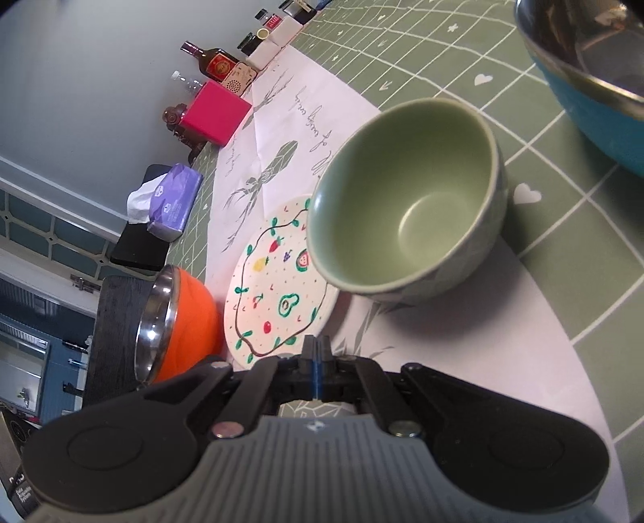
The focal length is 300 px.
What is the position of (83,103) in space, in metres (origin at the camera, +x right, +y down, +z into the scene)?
(-0.826, -0.590, 0.696)

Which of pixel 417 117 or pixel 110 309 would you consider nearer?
pixel 417 117

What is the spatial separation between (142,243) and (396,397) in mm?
737

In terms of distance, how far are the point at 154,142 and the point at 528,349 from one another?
1.16 metres

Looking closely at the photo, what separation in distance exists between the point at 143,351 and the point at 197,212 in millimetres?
329

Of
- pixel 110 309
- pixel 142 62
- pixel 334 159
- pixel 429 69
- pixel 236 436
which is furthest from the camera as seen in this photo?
pixel 142 62

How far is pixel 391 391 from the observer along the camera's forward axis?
0.07m

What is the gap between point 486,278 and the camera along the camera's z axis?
12.5cm

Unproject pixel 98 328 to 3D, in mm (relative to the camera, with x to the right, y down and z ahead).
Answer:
(-443, 117, 484)

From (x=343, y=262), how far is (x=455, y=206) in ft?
0.21

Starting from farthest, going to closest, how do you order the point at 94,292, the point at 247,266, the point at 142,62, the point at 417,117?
1. the point at 94,292
2. the point at 142,62
3. the point at 247,266
4. the point at 417,117

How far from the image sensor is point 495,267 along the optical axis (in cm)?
12.3

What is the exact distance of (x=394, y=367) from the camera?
0.14 meters

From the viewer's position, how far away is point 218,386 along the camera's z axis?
0.08m

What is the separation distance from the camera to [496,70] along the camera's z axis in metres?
0.15

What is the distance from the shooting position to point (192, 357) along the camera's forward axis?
0.812ft

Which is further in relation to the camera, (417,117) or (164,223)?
(164,223)

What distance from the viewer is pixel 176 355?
232 millimetres

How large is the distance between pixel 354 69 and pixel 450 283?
31.5 cm

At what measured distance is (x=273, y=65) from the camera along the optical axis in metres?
0.65

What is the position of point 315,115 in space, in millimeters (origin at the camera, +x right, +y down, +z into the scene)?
(-2, -183, 324)

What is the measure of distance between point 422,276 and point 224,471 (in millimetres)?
79

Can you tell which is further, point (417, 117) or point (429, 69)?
point (429, 69)
